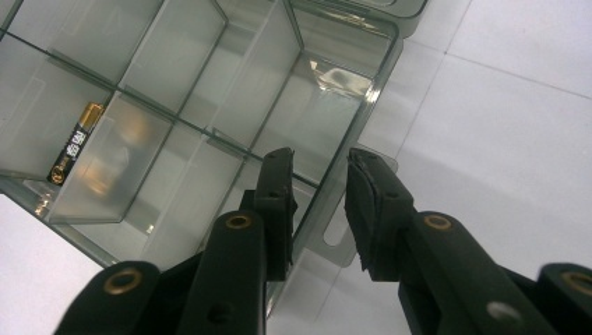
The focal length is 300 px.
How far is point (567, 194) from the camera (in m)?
0.122
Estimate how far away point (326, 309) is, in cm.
13.5
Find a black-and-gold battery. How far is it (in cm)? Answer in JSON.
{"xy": [92, 110], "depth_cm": 16.5}
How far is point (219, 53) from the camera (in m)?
0.168
